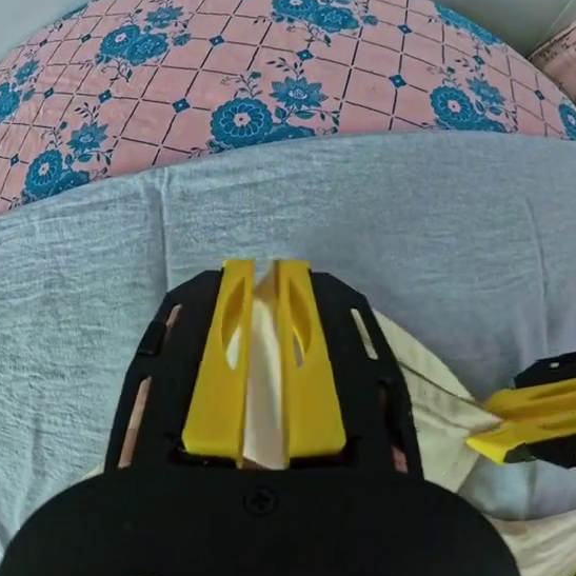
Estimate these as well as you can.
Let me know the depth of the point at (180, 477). That's 0.050 metres.
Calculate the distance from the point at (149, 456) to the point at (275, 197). My estimate is 0.189 metres.
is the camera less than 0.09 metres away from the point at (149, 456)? Yes.
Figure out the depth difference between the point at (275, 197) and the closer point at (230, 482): It's 0.162 metres farther away.
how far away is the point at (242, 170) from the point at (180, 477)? Around 0.208 metres.
